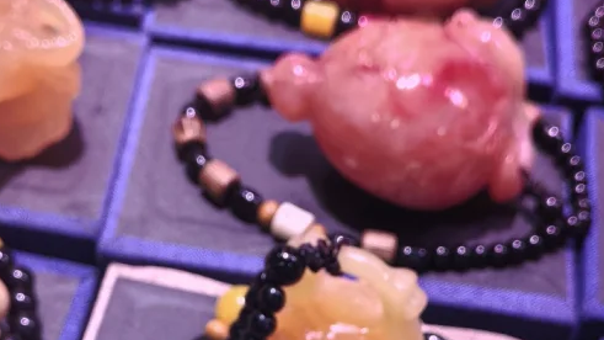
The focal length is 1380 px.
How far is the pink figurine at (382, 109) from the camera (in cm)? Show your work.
Opposite edges: (274, 109), (532, 110)
True size ≈ 6.6 cm
Size in pixels = √((532 − 274)² + (110 − 109)²) = 258 px
Distance = focal length × true size ÷ size in pixels = 1380 × 6.6 ÷ 258 = 35.3 cm
